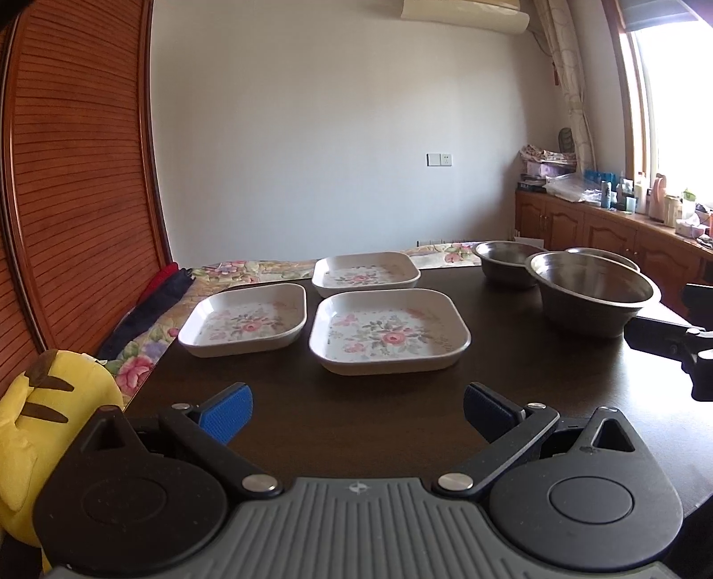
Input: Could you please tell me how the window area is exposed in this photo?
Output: It is very bright and overexposed.
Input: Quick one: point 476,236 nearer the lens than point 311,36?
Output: no
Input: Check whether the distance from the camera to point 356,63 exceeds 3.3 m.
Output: no
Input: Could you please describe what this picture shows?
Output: A robot gripper faces a dark table holding white floral trays and shiny metal bowls, in a room with a wood-slatted panel on the left and a bright window on the right.
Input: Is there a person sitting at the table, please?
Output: No, nobody is visible there.
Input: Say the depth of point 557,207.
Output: 1.66 m
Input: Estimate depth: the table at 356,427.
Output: 0.23 m
